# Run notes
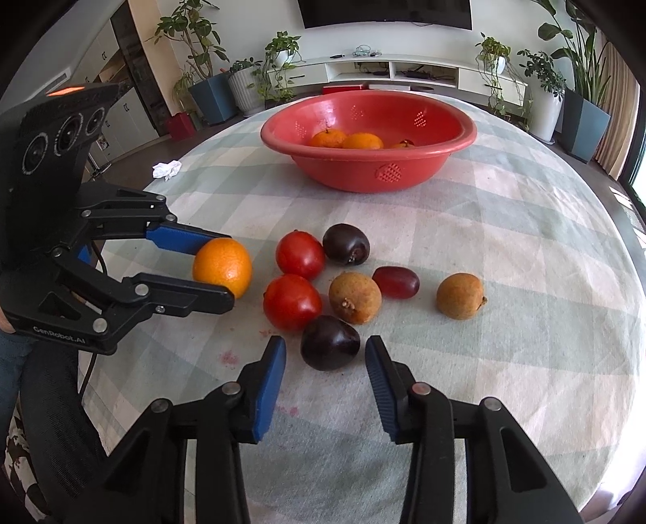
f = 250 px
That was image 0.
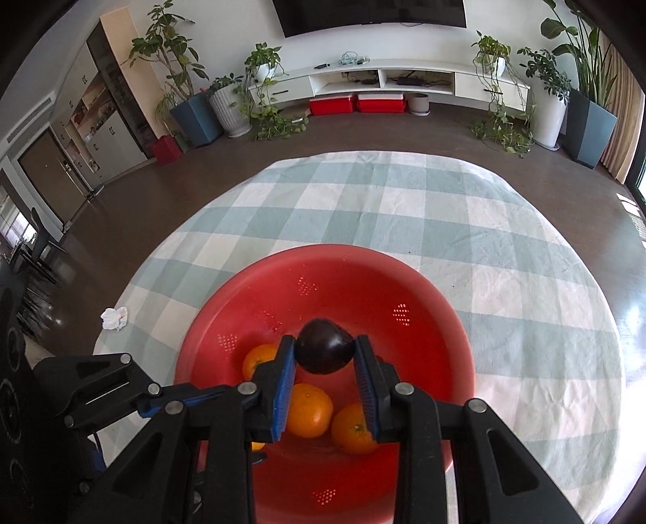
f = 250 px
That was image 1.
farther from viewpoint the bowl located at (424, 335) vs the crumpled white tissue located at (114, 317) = The crumpled white tissue
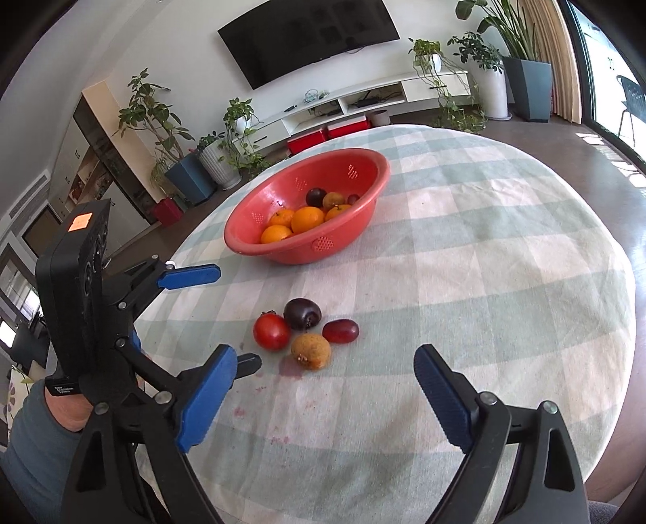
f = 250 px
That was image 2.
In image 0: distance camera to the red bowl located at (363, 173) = 15.9 cm
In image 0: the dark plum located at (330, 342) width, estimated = 2.7 cm
